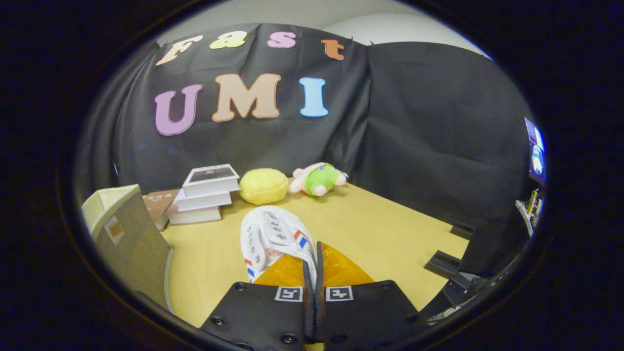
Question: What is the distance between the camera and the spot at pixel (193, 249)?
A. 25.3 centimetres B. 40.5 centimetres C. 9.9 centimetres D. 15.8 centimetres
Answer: A

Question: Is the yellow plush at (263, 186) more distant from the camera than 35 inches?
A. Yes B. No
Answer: B

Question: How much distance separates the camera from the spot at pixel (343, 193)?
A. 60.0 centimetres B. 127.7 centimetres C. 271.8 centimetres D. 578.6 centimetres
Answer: A

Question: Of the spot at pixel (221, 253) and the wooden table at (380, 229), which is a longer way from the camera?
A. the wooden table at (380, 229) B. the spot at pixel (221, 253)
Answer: A

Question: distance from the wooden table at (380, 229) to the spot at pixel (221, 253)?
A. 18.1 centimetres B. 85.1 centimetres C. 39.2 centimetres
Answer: C

